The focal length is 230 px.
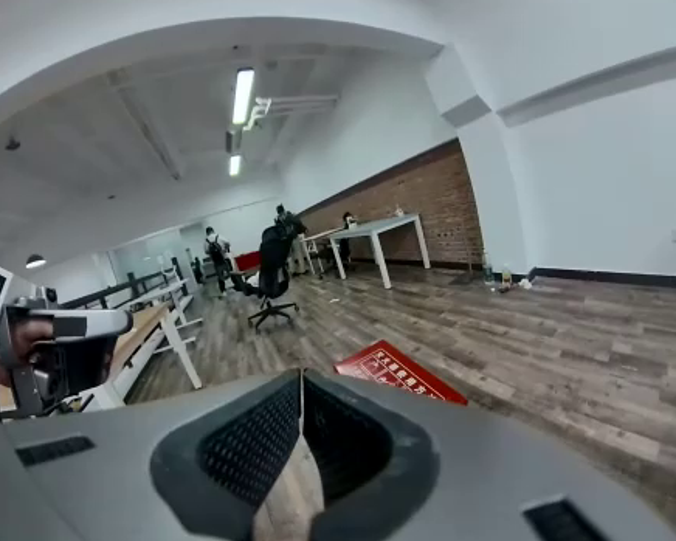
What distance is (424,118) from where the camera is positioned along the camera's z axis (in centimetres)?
221.2

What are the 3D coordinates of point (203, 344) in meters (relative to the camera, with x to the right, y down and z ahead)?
(-1.575, 0.915, 2.463)

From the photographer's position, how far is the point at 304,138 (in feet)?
14.77

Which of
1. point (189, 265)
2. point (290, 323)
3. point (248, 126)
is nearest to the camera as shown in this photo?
point (290, 323)

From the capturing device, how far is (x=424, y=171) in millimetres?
2640

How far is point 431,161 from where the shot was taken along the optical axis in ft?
8.19

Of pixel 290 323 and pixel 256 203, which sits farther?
pixel 256 203

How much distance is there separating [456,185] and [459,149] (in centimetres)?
37.8

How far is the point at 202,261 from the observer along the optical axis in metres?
5.29

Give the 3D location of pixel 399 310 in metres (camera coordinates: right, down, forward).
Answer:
(0.578, 0.379, 2.194)

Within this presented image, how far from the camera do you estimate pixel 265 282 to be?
2413mm

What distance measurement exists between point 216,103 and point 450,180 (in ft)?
11.76

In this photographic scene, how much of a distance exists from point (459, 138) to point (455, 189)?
0.60 metres

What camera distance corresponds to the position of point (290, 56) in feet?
7.15

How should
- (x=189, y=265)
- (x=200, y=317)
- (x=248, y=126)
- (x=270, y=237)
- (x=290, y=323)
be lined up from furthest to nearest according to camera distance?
1. (x=189, y=265)
2. (x=200, y=317)
3. (x=248, y=126)
4. (x=290, y=323)
5. (x=270, y=237)

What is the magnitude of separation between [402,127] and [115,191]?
20.932 feet

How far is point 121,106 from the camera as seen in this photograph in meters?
1.96

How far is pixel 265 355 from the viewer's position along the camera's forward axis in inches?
77.10

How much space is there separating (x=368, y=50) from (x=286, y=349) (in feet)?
11.82

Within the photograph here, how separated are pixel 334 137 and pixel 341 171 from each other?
61.1 centimetres

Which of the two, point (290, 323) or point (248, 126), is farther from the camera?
point (248, 126)

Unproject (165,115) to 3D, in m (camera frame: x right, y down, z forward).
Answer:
(-2.642, -2.439, 2.617)

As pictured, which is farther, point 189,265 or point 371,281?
point 189,265
